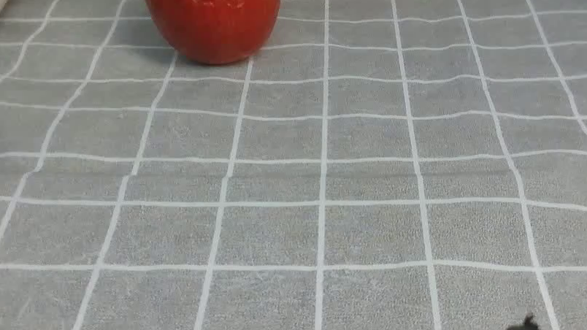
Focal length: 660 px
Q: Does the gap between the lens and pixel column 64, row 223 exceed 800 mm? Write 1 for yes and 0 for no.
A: 0
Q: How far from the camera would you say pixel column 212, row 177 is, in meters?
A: 0.356 m.
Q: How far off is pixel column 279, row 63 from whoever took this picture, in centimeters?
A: 44.4 cm.
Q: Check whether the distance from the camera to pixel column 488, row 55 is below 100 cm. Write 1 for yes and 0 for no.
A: 1
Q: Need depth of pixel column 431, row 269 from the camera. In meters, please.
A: 0.294 m.
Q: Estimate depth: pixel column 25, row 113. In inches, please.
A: 16.1 in.
